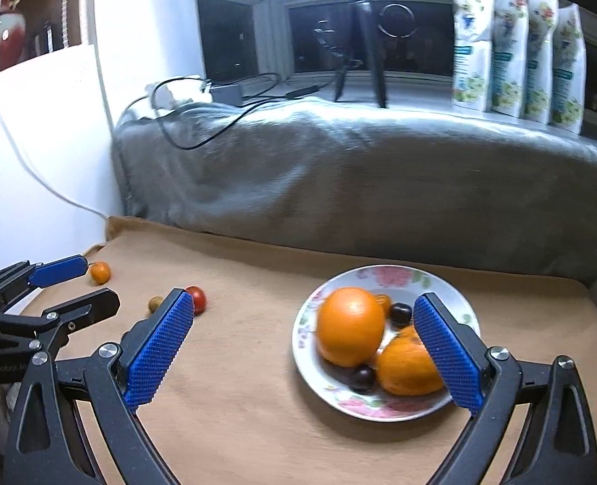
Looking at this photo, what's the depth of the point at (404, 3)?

64.1 centimetres

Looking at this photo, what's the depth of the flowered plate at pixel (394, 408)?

18.5 centimetres

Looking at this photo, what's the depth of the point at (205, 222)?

39.1 centimetres

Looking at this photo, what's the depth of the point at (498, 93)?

30.4 centimetres

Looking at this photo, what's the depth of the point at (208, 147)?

33.1 centimetres

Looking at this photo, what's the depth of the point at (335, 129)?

26.5 centimetres

